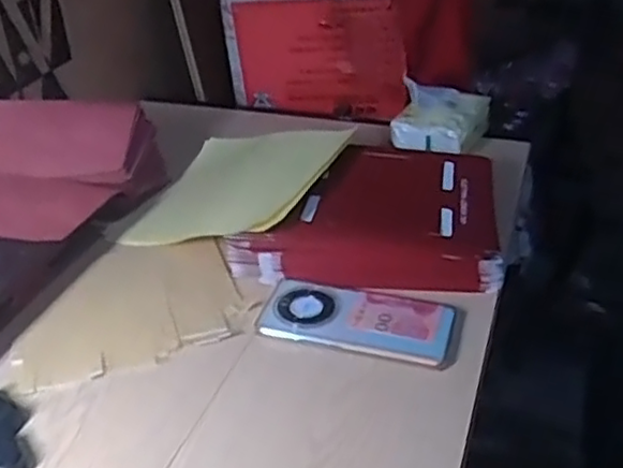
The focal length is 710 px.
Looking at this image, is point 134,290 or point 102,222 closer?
point 134,290

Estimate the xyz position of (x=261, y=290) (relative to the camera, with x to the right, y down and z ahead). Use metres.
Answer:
(-0.048, 0.053, 0.674)

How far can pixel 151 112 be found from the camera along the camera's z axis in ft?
3.266

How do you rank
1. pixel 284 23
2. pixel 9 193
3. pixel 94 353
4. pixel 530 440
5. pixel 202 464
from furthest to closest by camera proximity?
pixel 530 440 → pixel 284 23 → pixel 9 193 → pixel 94 353 → pixel 202 464

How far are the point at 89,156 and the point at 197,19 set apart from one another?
0.383m

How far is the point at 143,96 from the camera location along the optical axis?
1.050 metres

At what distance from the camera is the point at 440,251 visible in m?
0.643

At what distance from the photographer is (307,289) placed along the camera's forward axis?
0.636 meters

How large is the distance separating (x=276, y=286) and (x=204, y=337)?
9.2 centimetres

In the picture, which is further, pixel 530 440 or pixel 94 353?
pixel 530 440

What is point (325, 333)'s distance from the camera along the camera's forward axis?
23.39 inches

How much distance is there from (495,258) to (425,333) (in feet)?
0.350

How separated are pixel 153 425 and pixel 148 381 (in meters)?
0.042

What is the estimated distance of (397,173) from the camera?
76.7 cm

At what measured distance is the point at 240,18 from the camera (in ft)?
3.366

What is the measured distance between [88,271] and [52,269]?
3.3cm

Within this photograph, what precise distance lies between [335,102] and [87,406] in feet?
2.152

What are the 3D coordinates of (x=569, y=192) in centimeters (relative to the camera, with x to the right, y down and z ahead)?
(72.1, -11.5, 194.2)

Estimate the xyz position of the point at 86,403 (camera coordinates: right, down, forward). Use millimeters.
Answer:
(-170, 127, 541)

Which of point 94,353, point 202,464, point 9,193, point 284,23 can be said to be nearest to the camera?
point 202,464

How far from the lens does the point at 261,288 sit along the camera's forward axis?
2.210 ft

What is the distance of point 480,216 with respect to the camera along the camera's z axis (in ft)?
2.255

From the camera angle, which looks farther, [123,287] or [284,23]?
[284,23]
